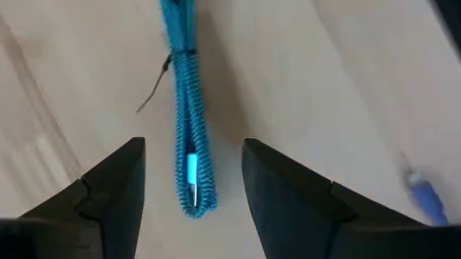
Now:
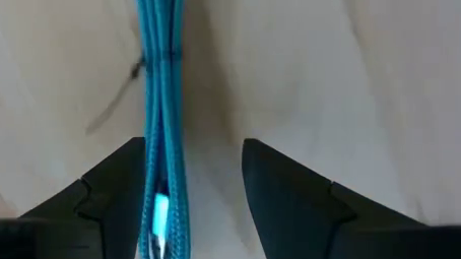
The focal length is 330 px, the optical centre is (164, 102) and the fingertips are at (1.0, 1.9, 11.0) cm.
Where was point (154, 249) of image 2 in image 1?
[190, 195]
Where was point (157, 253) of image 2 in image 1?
[192, 197]
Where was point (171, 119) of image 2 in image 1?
[194, 100]
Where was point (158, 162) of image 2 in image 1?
[186, 131]
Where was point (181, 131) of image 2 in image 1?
[203, 110]
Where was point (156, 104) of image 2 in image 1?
[182, 88]
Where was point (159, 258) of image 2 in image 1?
[193, 200]
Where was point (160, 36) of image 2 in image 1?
[179, 38]
